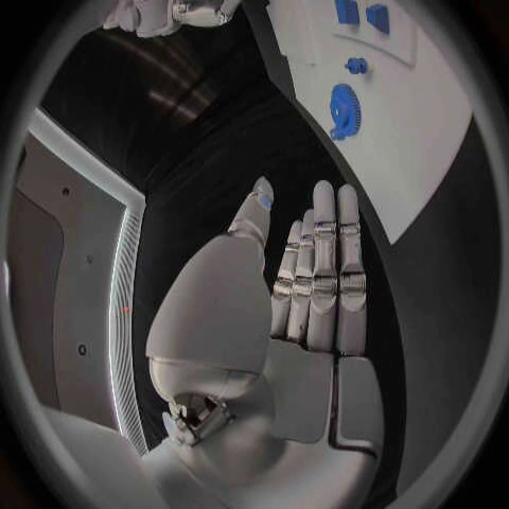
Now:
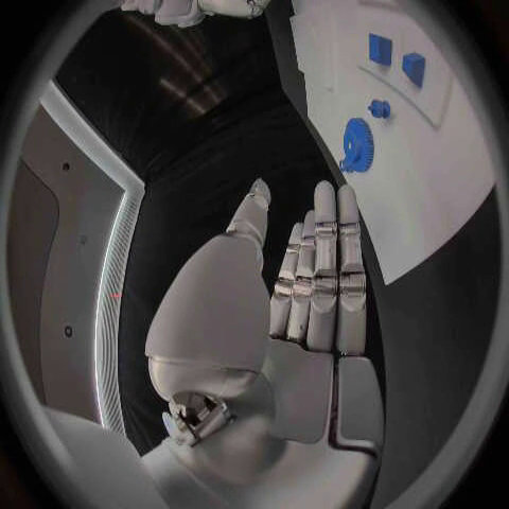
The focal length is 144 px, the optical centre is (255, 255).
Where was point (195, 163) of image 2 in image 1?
[192, 168]
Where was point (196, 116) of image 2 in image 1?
[188, 122]
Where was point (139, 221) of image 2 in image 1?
[143, 233]
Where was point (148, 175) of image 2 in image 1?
[148, 187]
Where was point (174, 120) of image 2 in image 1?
[167, 129]
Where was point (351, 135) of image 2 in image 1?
[337, 101]
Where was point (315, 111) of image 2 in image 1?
[301, 90]
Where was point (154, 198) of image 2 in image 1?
[155, 209]
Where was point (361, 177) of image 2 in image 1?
[352, 142]
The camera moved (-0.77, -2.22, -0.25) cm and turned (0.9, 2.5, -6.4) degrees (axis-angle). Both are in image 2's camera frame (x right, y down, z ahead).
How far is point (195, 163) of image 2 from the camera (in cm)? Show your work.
In image 1: (192, 168)
Lens distortion: too large to triangulate
Depth by eye ≈ 143.2 cm
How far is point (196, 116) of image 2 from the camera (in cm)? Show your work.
In image 1: (188, 122)
Lens distortion: too large to triangulate
Depth by eye ≈ 124.7 cm
